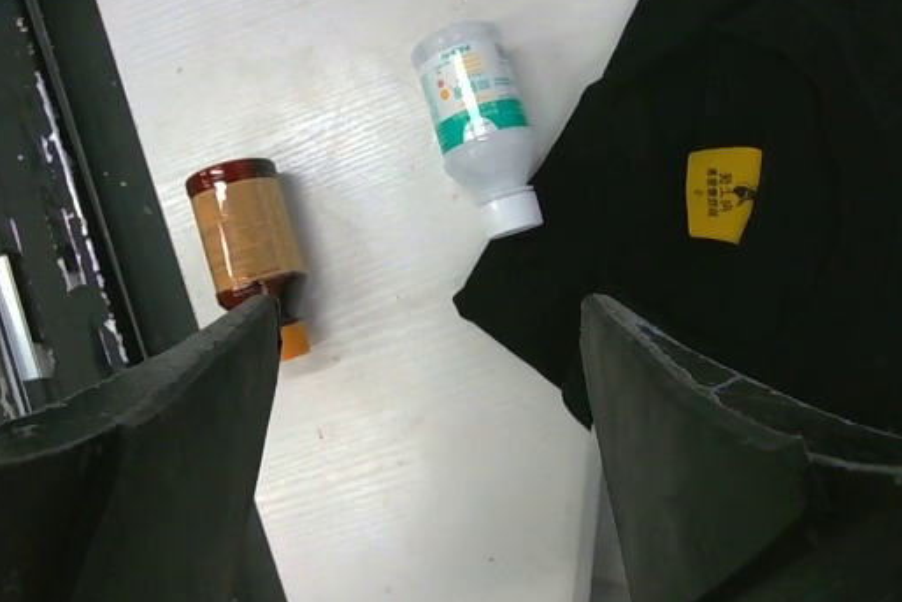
end effector lateral offset to the black cloth at column 827, row 51 (cm): right: 18.2
the bottle at column 486, row 144 left-right offset from the gripper axis (cm): right: 2.5
axial distance tip to the orange cap (cm): 8.5
lateral move to align with the orange cap (cm): left: 6.6
fingers to the bottle at column 486, row 144 forward along the approach axis (cm): 14.7
the black cloth at column 827, row 51 forward offset from the gripper tips along the tool axis (cm): 17.9
